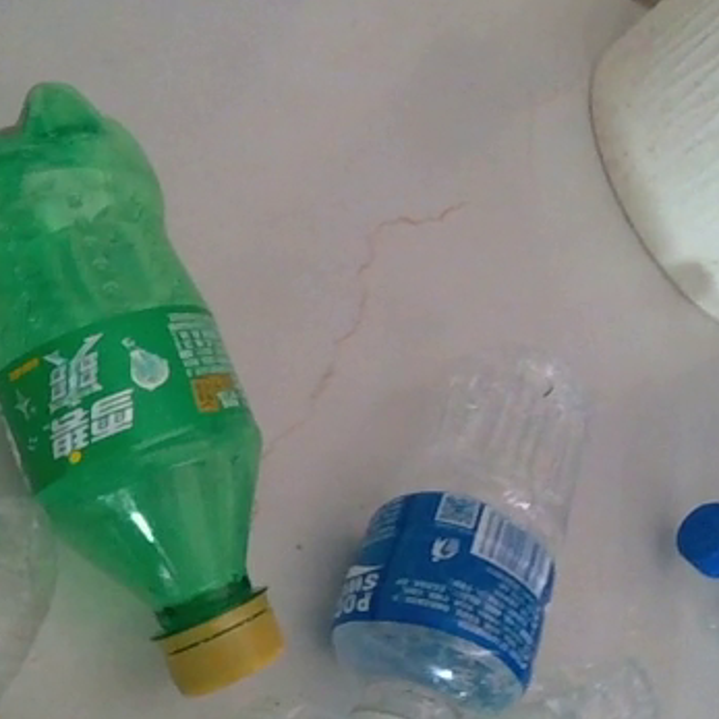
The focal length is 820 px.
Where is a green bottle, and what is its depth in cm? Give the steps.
Position in the image: (119, 390)
Endpoints: (10, 128), (233, 680)
Size in pixels = √((233 − 10)² + (680 − 128)²) = 595 px
True size ≈ 14.9 cm
Distance = focal length × true size / size in pixels = 820 × 14.9 / 595 = 20.5 cm
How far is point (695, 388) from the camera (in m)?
0.470
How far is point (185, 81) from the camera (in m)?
0.309
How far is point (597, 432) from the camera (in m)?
0.398
